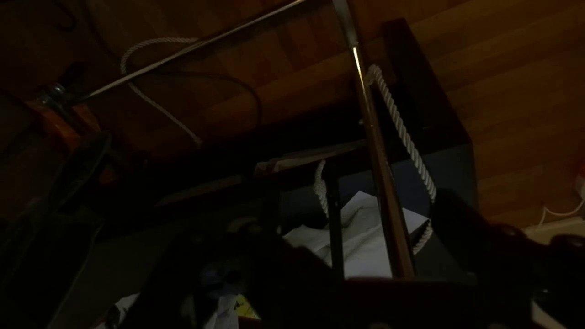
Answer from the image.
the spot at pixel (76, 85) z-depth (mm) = 863
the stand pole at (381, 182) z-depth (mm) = 409
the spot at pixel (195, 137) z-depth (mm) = 1009
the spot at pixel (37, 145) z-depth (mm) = 973
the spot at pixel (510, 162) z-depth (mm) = 1023
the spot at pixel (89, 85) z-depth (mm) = 912
